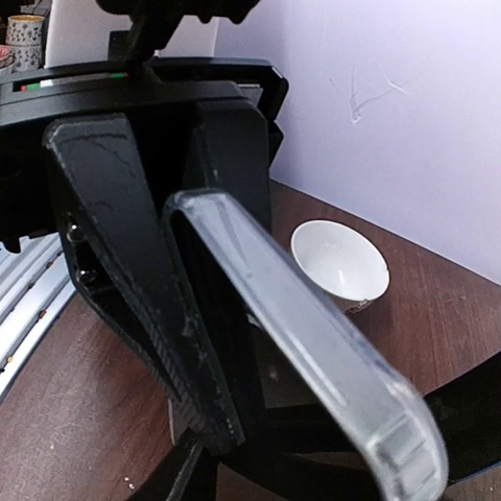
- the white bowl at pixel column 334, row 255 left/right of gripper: right
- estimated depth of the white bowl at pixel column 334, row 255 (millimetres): 422
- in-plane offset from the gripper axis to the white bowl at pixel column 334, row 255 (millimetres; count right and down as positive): (62, 90)
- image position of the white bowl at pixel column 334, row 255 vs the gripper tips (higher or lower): higher
